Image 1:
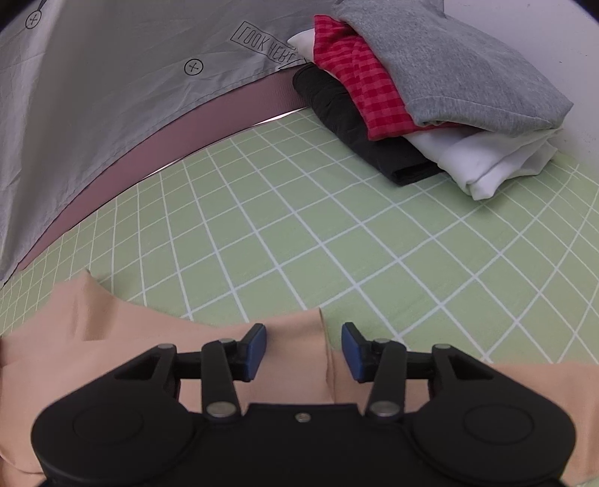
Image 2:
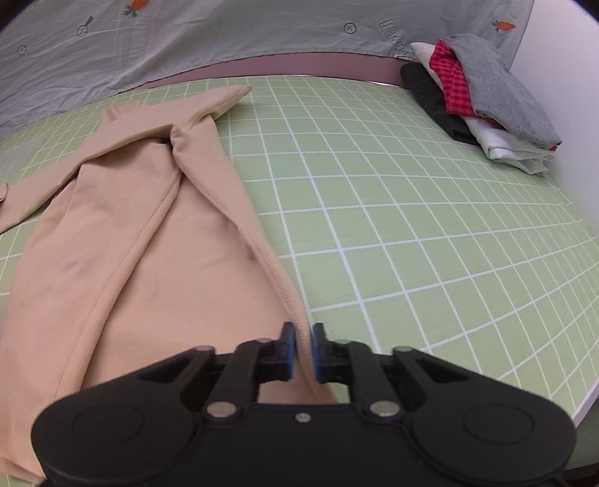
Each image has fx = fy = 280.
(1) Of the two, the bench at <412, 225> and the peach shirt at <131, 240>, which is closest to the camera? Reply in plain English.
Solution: Between the peach shirt at <131, 240> and the bench at <412, 225>, the nearer to the camera turns out to be the peach shirt.
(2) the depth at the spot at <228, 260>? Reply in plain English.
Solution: The spot at <228, 260> appears at a camera distance of 19.6 cm.
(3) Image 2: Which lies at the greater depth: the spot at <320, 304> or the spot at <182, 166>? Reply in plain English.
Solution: Depth comparison of the spot at <320, 304> and the spot at <182, 166>: the farther is the spot at <182, 166>.
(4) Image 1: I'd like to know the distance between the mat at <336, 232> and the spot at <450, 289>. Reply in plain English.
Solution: The direct distance between the mat at <336, 232> and the spot at <450, 289> works out to 9.9 cm.
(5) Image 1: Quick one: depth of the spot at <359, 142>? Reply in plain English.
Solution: The spot at <359, 142> is at a depth of 27.2 cm.
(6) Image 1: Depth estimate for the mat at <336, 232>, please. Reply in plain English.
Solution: Seen from the camera, the mat at <336, 232> lies at a depth of 22.3 cm.
